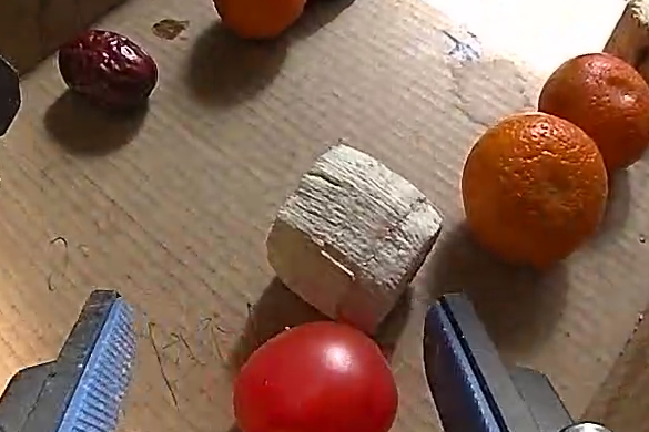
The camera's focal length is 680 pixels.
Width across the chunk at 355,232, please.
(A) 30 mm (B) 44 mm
A
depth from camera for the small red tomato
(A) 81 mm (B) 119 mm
B
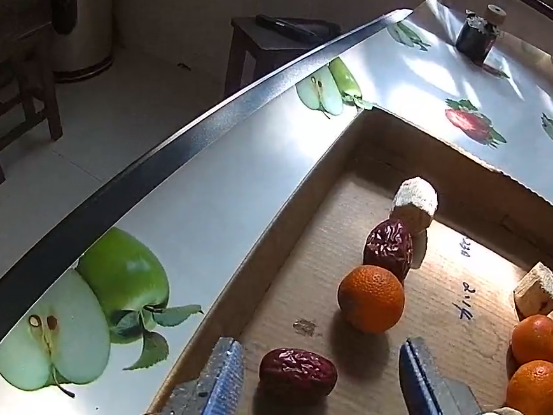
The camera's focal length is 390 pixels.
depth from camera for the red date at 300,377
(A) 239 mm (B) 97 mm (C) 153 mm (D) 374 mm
C
